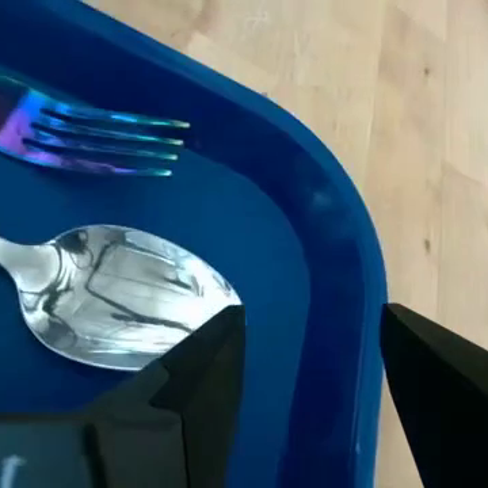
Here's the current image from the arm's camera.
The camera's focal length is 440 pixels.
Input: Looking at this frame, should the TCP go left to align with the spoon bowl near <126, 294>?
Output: yes
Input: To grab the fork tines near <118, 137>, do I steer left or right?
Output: left
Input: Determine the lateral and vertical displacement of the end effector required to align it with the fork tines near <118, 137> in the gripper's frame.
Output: left: 5.8 cm / up: 3.9 cm
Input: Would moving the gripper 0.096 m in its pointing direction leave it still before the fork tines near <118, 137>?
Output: no
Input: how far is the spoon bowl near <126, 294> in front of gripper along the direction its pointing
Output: 2.0 cm
